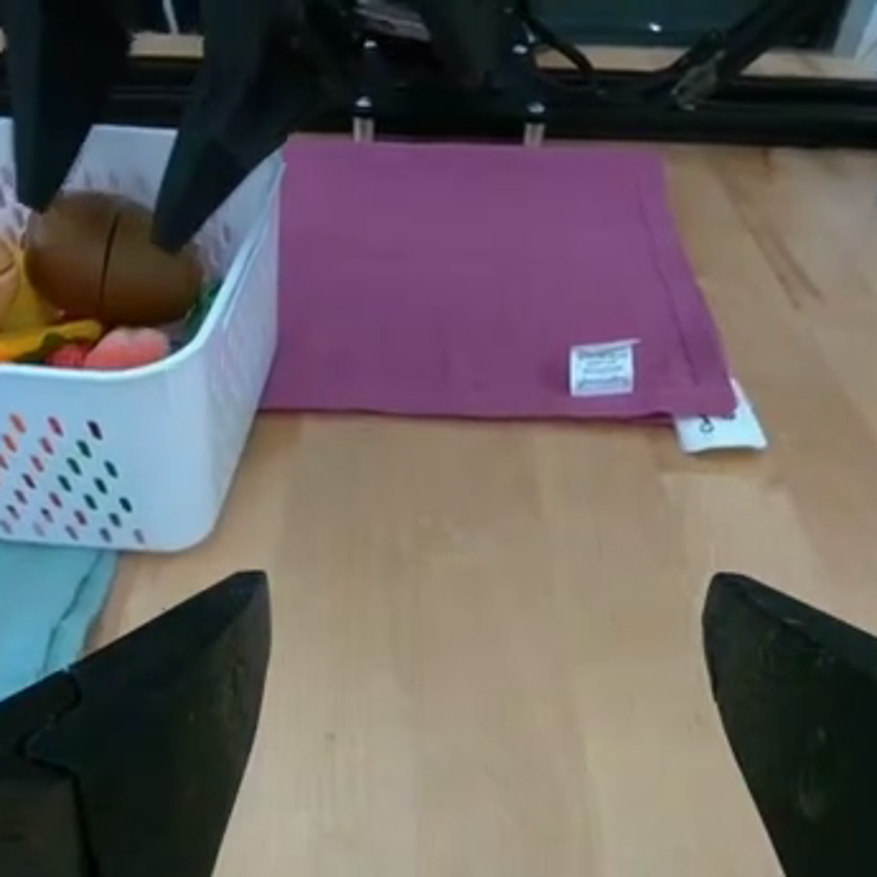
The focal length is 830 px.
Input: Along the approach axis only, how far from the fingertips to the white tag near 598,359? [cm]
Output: Estimated 23.6 cm.
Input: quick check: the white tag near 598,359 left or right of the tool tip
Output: Right, as far as I can tell.
